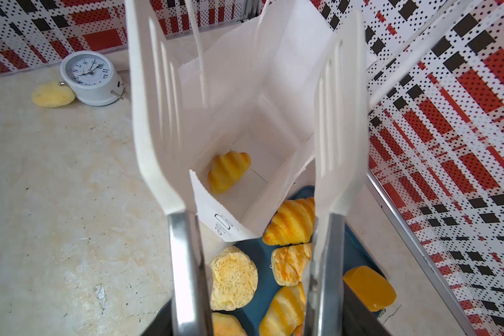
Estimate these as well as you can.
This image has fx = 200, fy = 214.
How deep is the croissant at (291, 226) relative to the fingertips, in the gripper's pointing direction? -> About 21.8 centimeters.
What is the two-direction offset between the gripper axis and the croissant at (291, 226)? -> Right: 5.9 centimeters, down: 15.5 centimeters.
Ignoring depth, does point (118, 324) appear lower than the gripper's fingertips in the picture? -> Yes.
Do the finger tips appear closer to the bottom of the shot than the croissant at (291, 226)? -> Yes.
